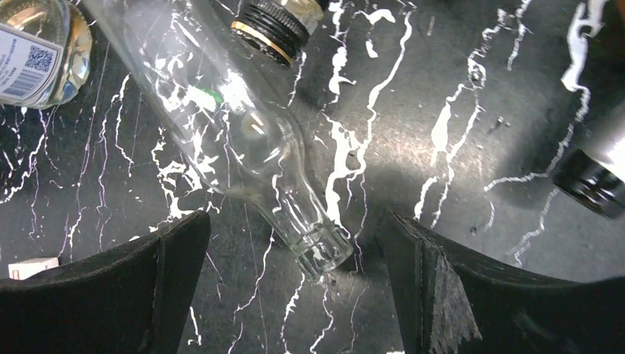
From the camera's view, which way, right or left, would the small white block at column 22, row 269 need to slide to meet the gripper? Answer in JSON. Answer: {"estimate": "right"}
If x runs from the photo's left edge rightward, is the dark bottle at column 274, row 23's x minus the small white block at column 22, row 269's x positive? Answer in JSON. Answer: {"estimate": "yes"}
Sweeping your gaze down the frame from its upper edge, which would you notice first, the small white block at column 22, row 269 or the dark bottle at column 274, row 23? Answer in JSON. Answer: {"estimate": "the dark bottle"}
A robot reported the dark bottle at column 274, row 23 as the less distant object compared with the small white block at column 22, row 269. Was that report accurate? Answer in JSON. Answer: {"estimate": "yes"}
